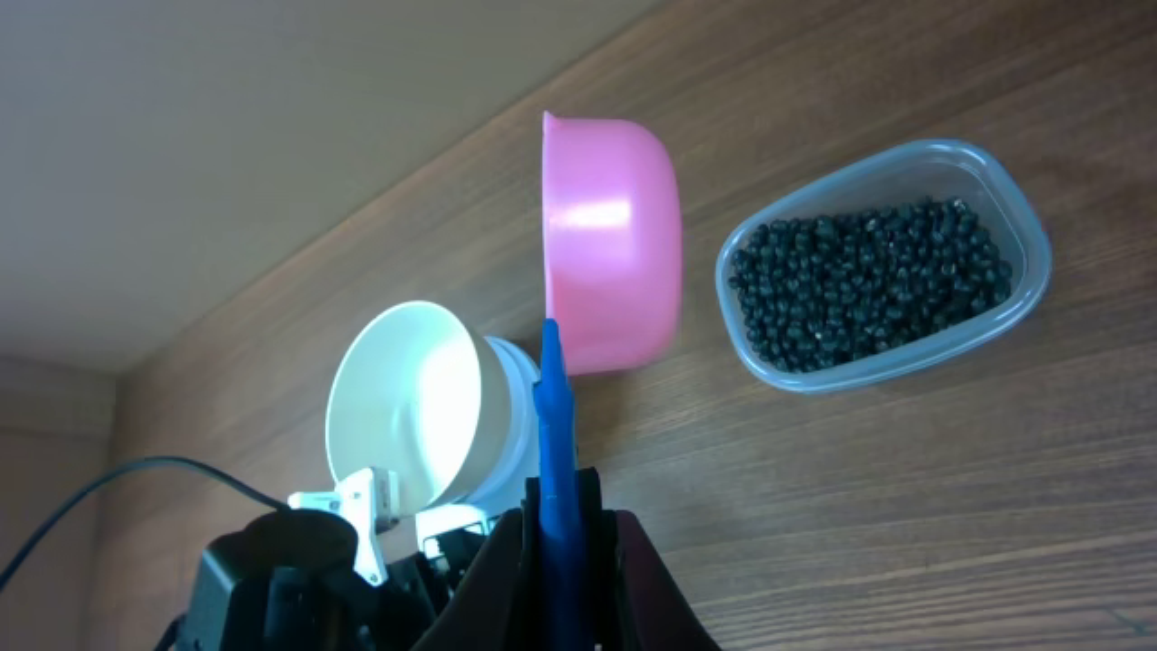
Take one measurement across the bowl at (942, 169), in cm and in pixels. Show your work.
True size ~ 12.1 cm
Edge pixels: (838, 172), (923, 368)
Size in the image = sqrt((923 - 838)**2 + (368 - 172)**2) = 214 px
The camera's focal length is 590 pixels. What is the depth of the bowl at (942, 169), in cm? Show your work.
Depth = focal length * true size / size in the image = 590 * 12.1 / 214 = 33.4 cm
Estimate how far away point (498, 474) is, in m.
0.458
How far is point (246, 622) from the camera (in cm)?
26.7
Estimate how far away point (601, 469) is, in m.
0.457
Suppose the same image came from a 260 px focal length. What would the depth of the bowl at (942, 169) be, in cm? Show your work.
Depth = focal length * true size / size in the image = 260 * 12.1 / 214 = 14.7 cm
